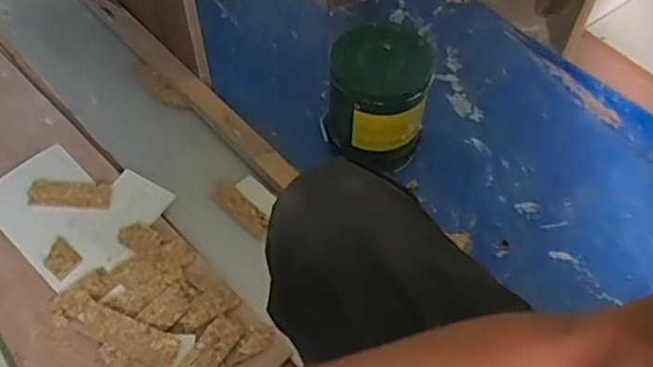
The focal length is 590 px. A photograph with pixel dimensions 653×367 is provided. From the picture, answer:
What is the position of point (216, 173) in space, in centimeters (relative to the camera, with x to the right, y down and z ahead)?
(-19.1, -1.8, 105.4)

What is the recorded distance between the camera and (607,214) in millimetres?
1095

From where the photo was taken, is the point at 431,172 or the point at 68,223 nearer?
the point at 68,223

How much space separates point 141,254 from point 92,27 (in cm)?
61.2

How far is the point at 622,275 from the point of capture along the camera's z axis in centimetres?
102.3

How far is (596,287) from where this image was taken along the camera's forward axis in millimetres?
1001

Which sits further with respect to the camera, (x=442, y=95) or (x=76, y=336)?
(x=442, y=95)

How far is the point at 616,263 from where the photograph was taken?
1.038 meters

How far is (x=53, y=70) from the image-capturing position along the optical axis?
1.112m

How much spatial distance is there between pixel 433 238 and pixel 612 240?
71.9 cm

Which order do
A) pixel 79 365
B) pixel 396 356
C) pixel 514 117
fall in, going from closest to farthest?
pixel 396 356
pixel 79 365
pixel 514 117

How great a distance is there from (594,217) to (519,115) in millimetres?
299

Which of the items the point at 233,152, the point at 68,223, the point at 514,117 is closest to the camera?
the point at 68,223

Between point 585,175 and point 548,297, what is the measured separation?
30.0cm

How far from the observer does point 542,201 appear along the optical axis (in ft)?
3.610

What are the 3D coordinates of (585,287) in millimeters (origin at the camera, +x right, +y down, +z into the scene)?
(446, 178, 1000)

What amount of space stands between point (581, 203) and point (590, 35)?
0.476 metres

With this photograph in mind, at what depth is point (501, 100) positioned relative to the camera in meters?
1.283

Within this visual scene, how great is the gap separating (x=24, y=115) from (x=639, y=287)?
1.101 metres

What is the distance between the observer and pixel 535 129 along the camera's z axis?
49.51 inches

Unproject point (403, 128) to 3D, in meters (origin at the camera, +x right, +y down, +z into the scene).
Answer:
(0.139, -0.100, 1.057)

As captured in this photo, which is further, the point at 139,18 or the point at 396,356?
the point at 139,18

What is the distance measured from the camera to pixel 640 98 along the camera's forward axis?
1.264 metres
